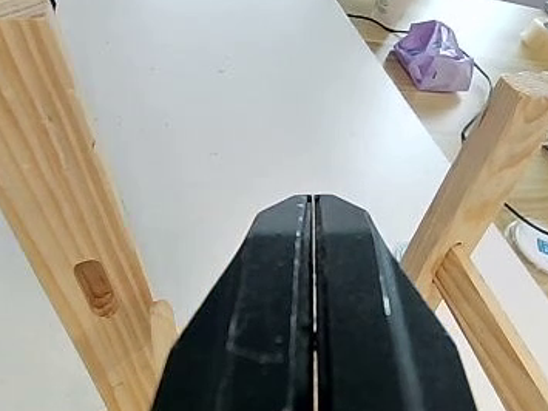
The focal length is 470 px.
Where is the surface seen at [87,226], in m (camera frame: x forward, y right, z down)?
(0.135, -0.051, 0.006)

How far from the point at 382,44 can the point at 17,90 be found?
2.553 feet

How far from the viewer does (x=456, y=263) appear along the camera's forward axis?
195mm

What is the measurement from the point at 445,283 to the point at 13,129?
0.556 ft

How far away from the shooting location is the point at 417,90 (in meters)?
0.722

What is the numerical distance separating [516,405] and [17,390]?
10.99 inches

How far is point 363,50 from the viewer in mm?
747

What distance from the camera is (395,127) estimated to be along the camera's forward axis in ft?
2.021

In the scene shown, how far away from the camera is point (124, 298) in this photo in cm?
15.6

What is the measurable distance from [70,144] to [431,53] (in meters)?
0.682

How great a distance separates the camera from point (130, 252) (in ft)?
0.486

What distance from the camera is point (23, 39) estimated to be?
102 mm

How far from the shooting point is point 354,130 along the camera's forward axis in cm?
58.8

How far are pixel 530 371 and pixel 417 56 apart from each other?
0.638 m

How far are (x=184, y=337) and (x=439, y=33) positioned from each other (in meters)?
0.771

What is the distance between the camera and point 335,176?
0.517 metres

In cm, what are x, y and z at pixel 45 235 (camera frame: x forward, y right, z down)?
(13.2, -6.1, 0.8)

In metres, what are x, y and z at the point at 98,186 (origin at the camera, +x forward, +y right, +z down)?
(0.129, -0.047, -0.005)
